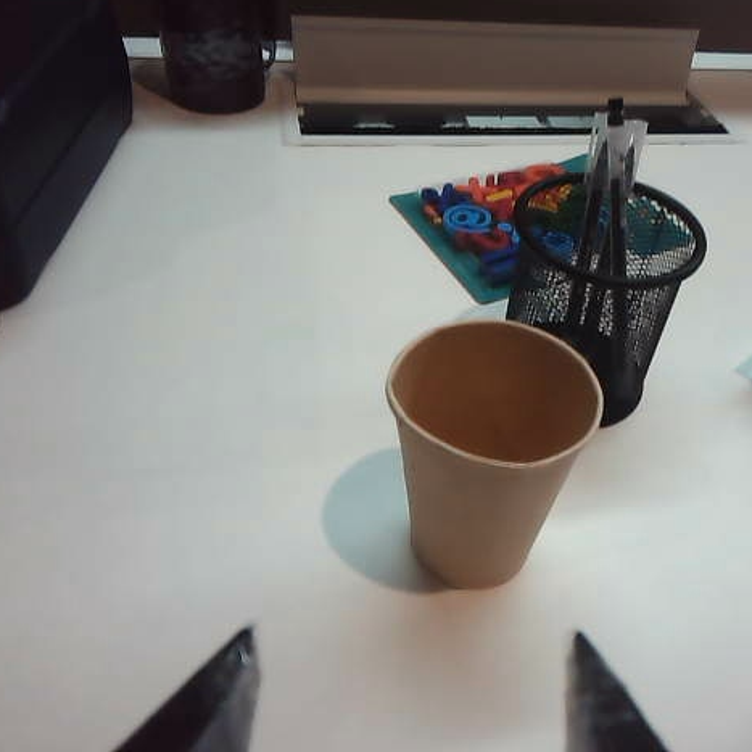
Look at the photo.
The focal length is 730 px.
<question>Relative to the gripper, where exactly is the pen at [614, 123]: left/right, above/below, ahead/behind? Measure in cm.</question>
<answer>6.7 right, 1.5 up and 28.3 forward</answer>
